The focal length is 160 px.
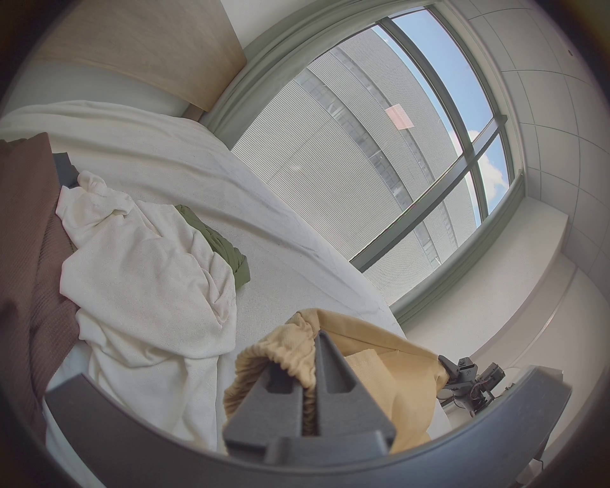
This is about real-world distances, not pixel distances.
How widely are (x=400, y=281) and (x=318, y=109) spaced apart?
1.687 meters

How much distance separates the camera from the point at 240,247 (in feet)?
1.067

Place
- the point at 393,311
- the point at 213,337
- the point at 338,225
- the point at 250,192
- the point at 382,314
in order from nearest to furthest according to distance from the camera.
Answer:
1. the point at 213,337
2. the point at 250,192
3. the point at 382,314
4. the point at 338,225
5. the point at 393,311

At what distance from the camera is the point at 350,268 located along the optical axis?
44.35 inches

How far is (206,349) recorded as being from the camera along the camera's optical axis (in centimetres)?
11.6

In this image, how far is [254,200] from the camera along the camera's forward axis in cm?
57.2

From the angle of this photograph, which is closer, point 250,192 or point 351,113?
point 250,192

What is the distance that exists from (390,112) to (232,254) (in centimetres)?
140.6

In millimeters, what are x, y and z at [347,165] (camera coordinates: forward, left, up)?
(1088, -299, 563)

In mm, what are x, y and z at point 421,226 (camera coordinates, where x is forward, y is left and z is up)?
(1291, -1038, 159)

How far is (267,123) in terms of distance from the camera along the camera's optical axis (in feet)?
2.940

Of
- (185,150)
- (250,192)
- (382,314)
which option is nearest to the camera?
(185,150)

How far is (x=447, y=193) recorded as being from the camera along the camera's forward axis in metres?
1.122

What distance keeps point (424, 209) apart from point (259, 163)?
134.0 centimetres

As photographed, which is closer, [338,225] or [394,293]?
[338,225]

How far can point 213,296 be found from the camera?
0.160 meters

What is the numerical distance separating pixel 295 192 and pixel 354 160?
1.583 feet

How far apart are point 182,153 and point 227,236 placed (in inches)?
12.59

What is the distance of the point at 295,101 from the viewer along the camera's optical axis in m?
0.854

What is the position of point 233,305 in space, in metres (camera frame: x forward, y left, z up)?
(0.195, 0.093, -0.079)

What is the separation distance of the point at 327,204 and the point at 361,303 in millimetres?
763

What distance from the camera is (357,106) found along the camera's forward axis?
0.899m

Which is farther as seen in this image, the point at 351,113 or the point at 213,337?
the point at 351,113
